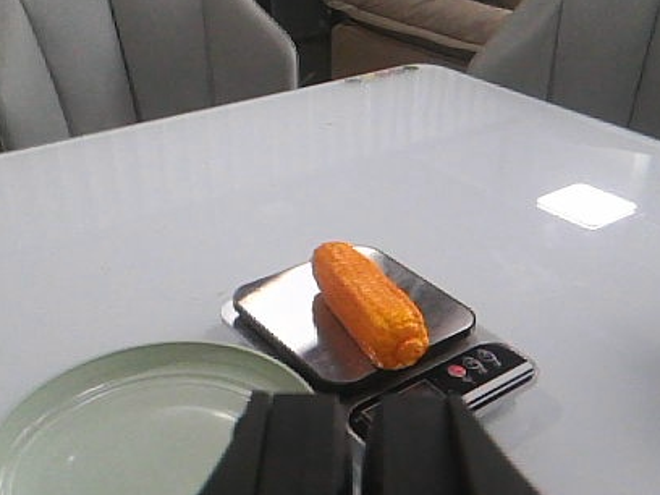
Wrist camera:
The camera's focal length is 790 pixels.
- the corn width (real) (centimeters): 4.3
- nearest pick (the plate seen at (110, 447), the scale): plate
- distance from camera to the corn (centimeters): 50.5
